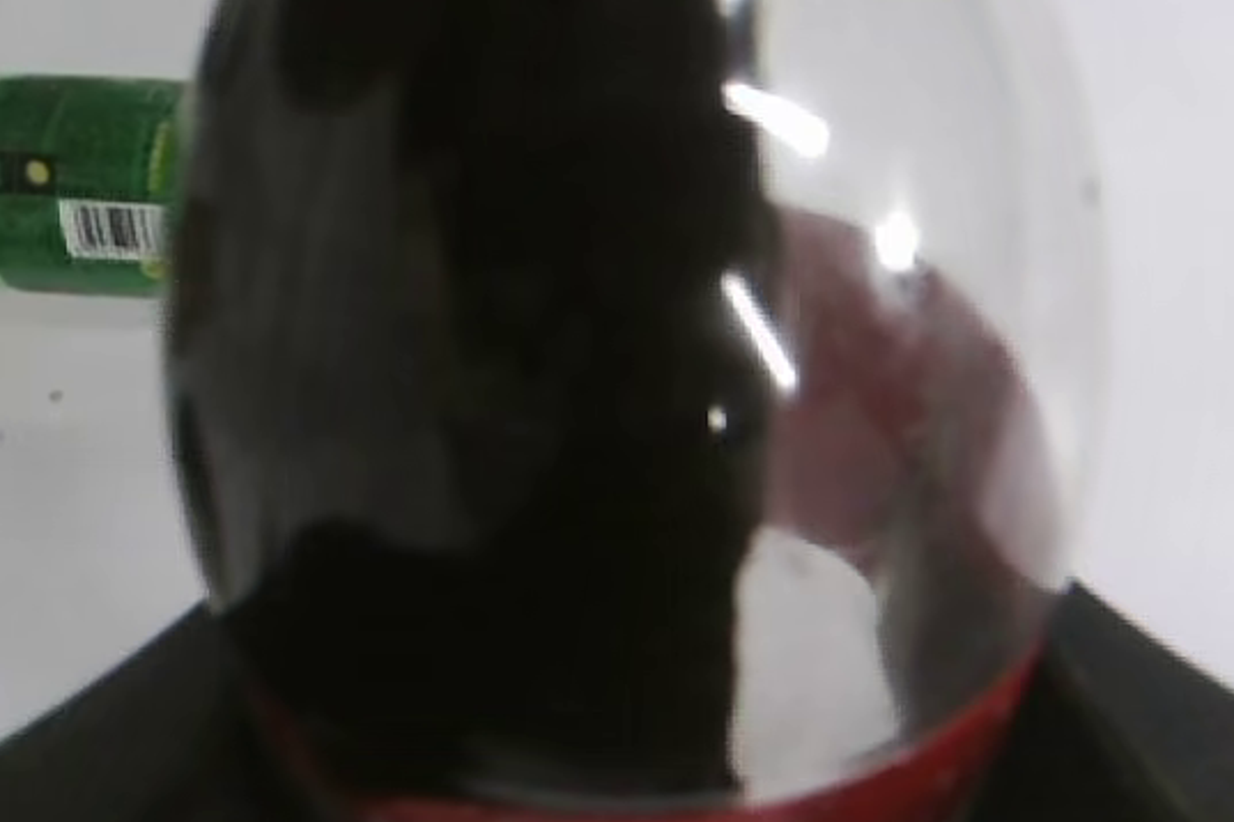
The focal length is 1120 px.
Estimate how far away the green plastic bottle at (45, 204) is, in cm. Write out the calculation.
Physical size ≈ 5.5 cm
Opposite edges: (42, 289), (50, 76)
Size in the image = sqrt((50 - 42)^2 + (289 - 76)^2) = 213 px
Depth = focal length * physical size / size in the image = 1120 * 5.5 / 213 = 28.9 cm
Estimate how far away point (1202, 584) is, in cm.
38.7
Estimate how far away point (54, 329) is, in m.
0.407
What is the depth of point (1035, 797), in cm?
8.3
